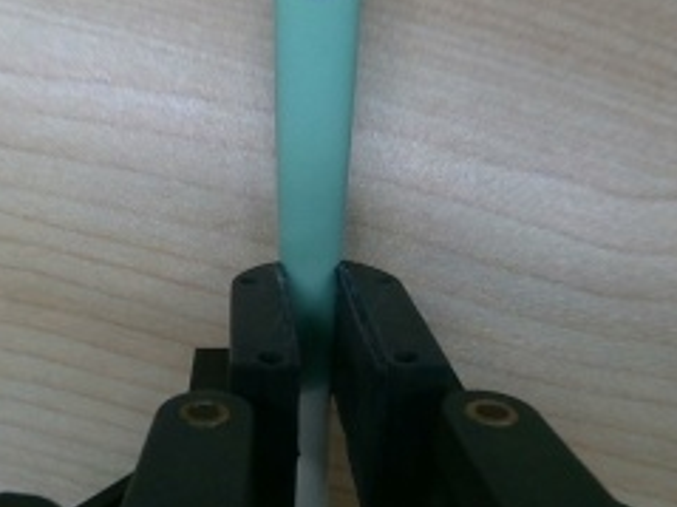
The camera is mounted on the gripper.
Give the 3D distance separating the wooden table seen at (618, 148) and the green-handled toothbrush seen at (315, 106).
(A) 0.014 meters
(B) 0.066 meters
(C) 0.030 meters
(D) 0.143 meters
B

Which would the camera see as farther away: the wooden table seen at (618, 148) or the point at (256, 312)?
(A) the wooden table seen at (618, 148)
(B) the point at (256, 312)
A

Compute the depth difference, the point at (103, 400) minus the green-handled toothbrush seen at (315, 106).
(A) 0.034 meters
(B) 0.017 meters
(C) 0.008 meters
A

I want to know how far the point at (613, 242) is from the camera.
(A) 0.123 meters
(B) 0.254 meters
A

